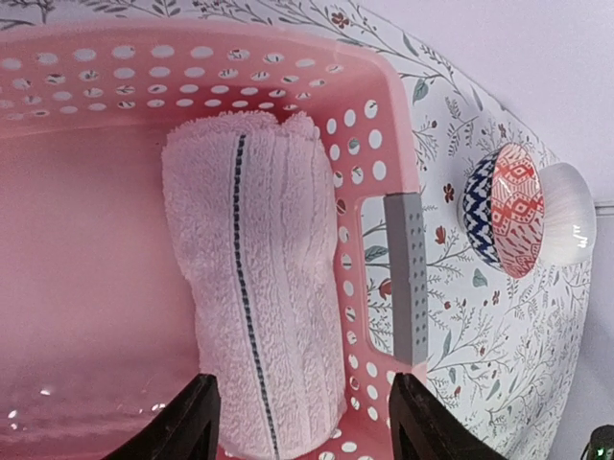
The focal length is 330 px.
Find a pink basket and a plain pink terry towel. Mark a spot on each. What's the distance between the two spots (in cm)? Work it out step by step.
Pink basket: pixel (94, 95), depth ≈ 11.7 cm
Plain pink terry towel: pixel (250, 194), depth ≈ 12.6 cm
Gap in the image plane ≈ 8.5 cm
Depth gap = 12.6 − 11.7 = 0.9 cm
Distance = √(gap in the image plane² + depth gap²) = √(8.5² + 0.9²) = 8.5 cm
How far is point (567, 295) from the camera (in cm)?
44.6
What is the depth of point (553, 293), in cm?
40.4
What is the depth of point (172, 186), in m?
0.129
